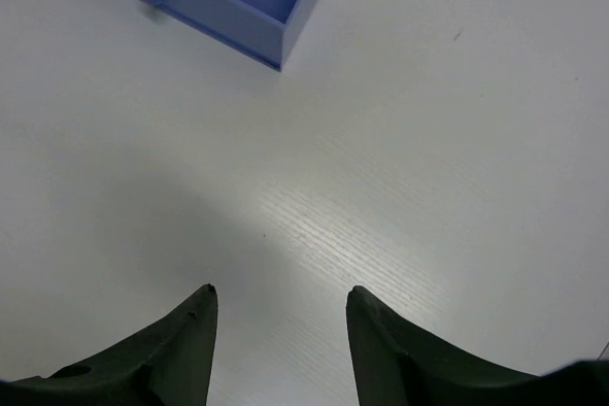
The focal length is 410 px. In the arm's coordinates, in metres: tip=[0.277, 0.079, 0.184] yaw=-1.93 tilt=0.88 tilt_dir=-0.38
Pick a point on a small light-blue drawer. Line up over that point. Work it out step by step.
Small light-blue drawer: at (256, 18)
Where the gripper would land: (278, 265)
Error right in the image ≈ -0.015 m
Error up in the image ≈ 0.175 m
Image right, in the arm's axes = (cos(yaw), sin(yaw)) = (cos(-1.93), sin(-1.93)) = (-0.352, -0.936)
Image up, in the arm's axes = (-sin(yaw), cos(yaw)) = (0.936, -0.352)
Move = error right × image right + error up × image up = -0.015 × (-0.352, -0.936) + 0.175 × (0.936, -0.352) = (0.169, -0.048) m
Target = tip + move = (0.277, 0.079) + (0.169, -0.048) = (0.446, 0.031) m
Length of the move = √(0.169² + (-0.048)²) = 0.176 m
Lined up to begin with (within 0.02 m)? 0.176 ≥ 0.02, so no
